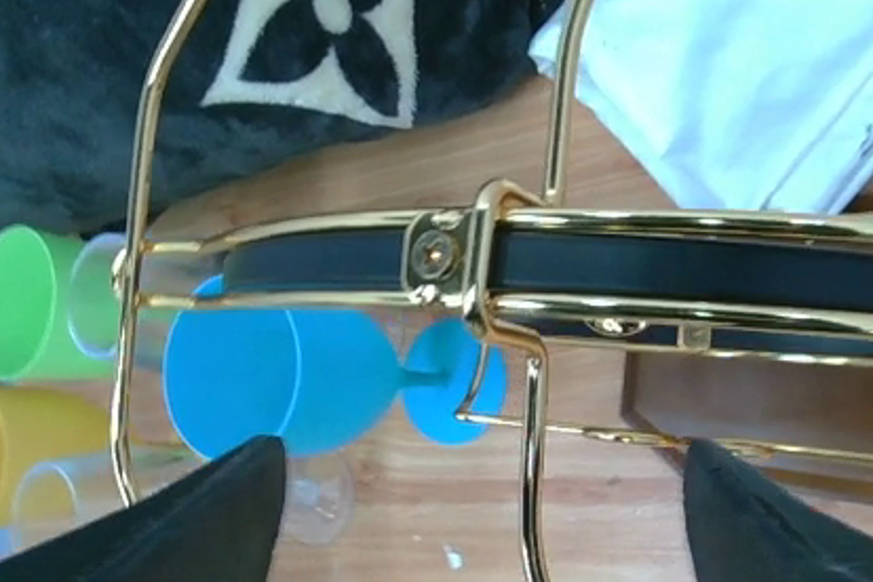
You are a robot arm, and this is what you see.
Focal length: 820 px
With the camera turned upside down around its lens axis, which side of the green cup located at <20, 296> would the blue cup located at <304, 376> be on, right or left?
Answer:
left
If the arm swaps the places of the green cup located at <20, 296> and the blue cup located at <304, 376>, which way does the green cup located at <20, 296> travel in the image, left or right?
Answer:
right
